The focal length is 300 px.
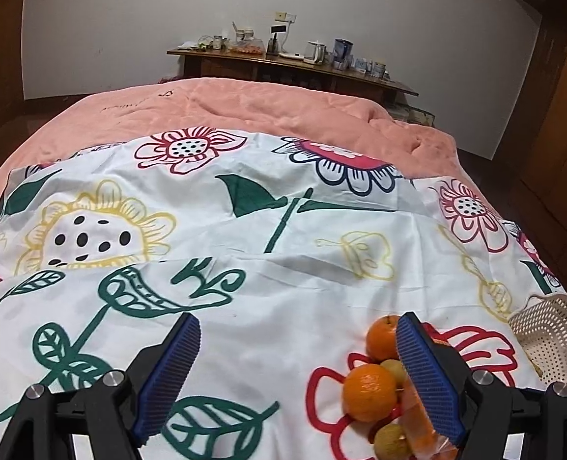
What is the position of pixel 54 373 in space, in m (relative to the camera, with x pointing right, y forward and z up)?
(-0.128, 0.117, -0.078)

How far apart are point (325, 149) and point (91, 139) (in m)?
0.68

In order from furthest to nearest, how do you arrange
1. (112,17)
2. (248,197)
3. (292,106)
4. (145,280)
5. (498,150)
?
(498,150) > (112,17) > (292,106) > (248,197) > (145,280)

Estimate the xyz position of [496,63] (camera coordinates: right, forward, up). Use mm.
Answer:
(2207, 2221, 1778)

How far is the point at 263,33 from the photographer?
7.441 feet

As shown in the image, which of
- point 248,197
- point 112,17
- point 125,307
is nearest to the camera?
point 125,307

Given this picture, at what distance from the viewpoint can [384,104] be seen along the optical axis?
238.7 cm

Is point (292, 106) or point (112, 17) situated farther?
point (112, 17)

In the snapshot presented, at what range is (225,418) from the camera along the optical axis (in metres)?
0.14

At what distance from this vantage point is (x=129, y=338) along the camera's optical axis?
15.4 centimetres

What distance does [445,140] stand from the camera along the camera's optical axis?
3.965 ft

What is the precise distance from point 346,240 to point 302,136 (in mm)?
548

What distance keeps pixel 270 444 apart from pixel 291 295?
0.12 m

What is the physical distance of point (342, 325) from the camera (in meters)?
0.23

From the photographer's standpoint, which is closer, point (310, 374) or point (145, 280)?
point (310, 374)

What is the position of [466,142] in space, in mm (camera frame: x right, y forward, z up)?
(2032, 2841, 996)

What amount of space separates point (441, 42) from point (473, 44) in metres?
0.39

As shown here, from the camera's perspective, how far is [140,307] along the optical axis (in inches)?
6.96

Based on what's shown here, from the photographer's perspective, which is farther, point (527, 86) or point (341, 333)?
point (527, 86)

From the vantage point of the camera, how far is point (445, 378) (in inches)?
2.80

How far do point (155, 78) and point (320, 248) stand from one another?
2.97 metres

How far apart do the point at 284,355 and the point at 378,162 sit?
1.250ft

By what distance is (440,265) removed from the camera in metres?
0.29
